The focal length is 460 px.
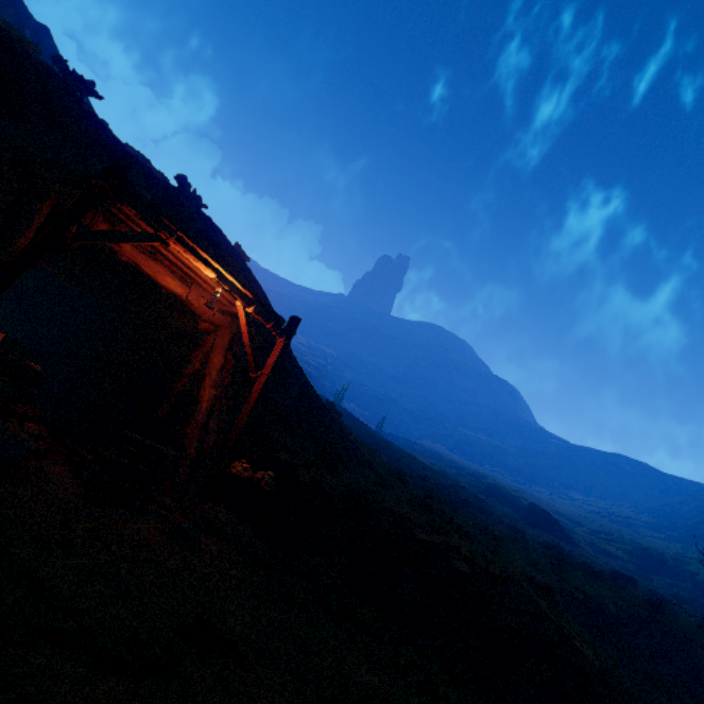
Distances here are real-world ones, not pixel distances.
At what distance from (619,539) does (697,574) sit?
10179 mm

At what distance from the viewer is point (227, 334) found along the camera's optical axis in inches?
496

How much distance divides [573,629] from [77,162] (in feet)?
50.4

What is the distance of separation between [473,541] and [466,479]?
1937 inches

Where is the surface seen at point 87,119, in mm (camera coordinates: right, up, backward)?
(-6839, 6025, -13007)

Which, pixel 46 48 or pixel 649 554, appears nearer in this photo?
pixel 46 48

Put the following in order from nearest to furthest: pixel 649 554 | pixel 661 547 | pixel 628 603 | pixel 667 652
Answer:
pixel 667 652, pixel 628 603, pixel 649 554, pixel 661 547

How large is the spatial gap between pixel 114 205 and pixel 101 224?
107 cm

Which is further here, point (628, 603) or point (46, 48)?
point (46, 48)

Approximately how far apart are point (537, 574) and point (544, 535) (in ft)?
99.5

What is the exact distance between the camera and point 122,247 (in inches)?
410

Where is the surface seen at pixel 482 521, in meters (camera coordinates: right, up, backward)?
(8.75, -11.36, -29.76)

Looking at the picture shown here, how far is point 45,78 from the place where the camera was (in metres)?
11.7

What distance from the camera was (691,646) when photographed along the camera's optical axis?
17.0 meters

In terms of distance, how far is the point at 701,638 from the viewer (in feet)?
58.9

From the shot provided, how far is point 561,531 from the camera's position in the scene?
48352mm

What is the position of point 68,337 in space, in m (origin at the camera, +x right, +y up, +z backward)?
(-10.52, 0.47, -18.27)

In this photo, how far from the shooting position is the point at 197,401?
11.6 meters

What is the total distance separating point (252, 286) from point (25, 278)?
11.1m

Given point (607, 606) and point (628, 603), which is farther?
point (628, 603)

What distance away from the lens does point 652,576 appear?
49.7 metres

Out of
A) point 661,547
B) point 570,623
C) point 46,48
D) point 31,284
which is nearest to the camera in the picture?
point 570,623

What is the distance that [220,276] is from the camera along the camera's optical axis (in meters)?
9.79
